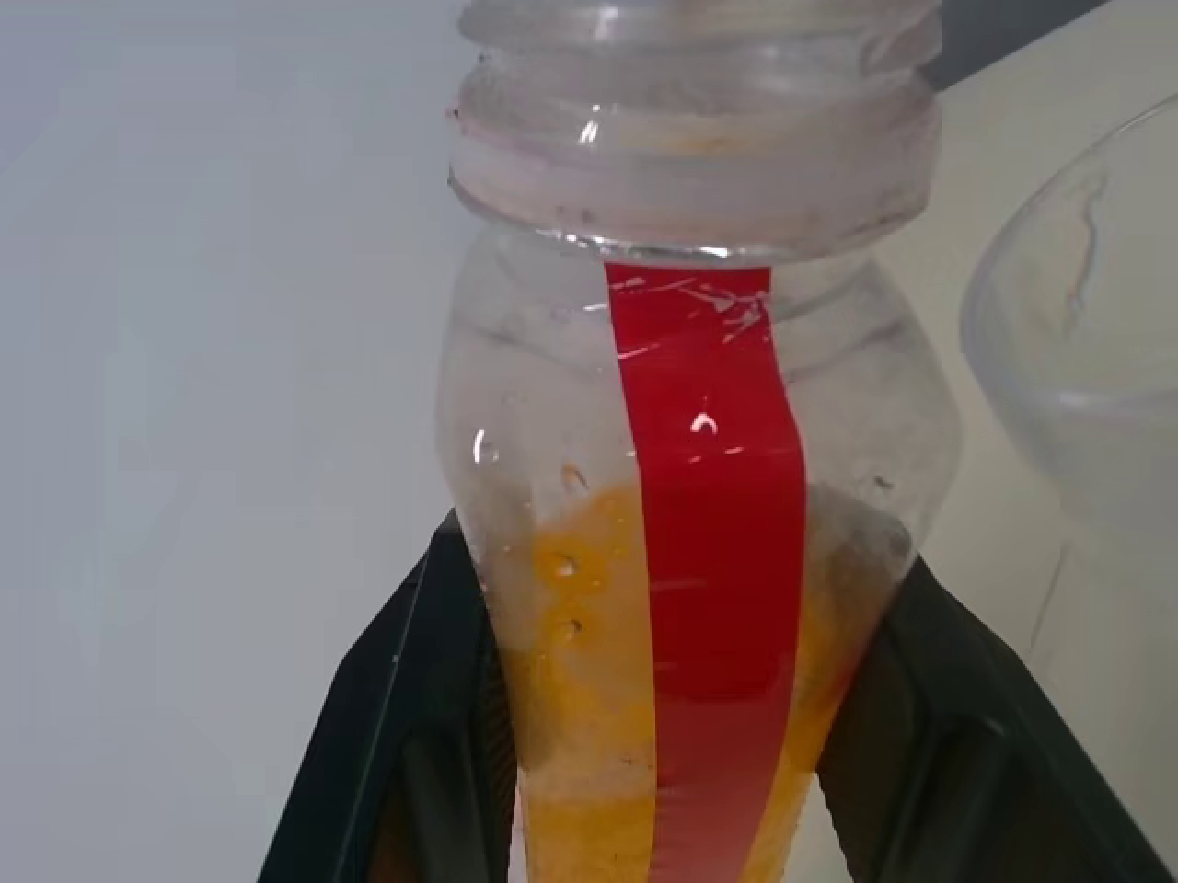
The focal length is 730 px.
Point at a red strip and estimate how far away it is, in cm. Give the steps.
Pixel: (709, 593)
Endpoints: (648, 575), (801, 564)
Span in the image = √((801 - 648)² + (575 - 564)²) = 153 px
True span ≈ 1.3 cm
Depth = focal length · true span / span in the image = 730 · 1.3 / 153 = 6.2 cm
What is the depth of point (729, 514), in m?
0.07
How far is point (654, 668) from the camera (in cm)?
6.3
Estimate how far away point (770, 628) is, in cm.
6.3
